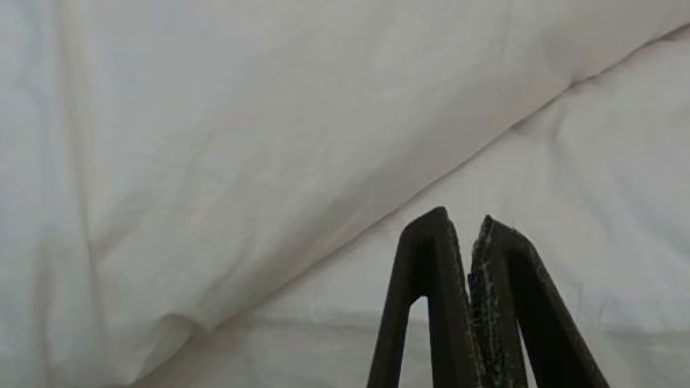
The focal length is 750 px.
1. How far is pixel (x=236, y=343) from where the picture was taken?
Approx. 0.362 m.
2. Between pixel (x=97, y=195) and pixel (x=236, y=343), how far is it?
Approx. 0.095 m.
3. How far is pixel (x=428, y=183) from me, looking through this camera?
Approx. 0.374 m.
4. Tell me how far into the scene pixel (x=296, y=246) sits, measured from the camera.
Approx. 0.339 m.
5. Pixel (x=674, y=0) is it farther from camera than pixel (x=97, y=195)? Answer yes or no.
Yes.
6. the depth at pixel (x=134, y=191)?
Approx. 0.325 m.
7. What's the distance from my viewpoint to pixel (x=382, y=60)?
Approx. 0.364 m.
